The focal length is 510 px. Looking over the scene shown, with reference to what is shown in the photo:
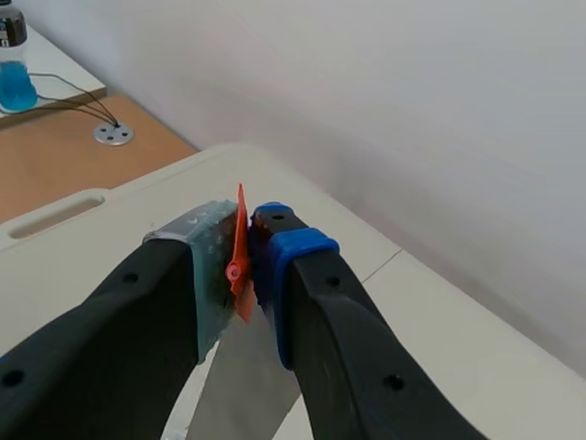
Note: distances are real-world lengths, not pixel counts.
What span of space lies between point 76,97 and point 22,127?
13.0 cm

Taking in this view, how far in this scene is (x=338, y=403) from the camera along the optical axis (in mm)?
70

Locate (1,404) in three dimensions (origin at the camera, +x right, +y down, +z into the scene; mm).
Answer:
(-34, 21, 59)

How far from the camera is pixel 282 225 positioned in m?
0.112

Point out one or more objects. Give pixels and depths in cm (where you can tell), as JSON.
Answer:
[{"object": "bottle", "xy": [4, 64], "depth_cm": 93.2}, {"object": "plate", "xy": [230, 400]}]

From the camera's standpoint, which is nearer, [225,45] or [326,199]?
[326,199]

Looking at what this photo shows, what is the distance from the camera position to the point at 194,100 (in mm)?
948

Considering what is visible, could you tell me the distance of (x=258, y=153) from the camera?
2.190ft

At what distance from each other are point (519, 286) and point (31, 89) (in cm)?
93.6

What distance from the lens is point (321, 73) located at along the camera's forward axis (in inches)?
28.76

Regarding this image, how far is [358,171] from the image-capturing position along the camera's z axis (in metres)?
0.768

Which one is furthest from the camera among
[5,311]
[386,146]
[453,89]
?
[386,146]

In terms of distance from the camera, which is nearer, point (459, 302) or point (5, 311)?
point (5, 311)

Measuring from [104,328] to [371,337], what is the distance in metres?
0.039

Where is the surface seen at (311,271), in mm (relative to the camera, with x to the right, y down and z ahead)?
(3, 9, 94)

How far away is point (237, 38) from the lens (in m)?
0.807

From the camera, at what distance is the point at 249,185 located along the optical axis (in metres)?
0.620

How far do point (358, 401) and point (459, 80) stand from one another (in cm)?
60.4
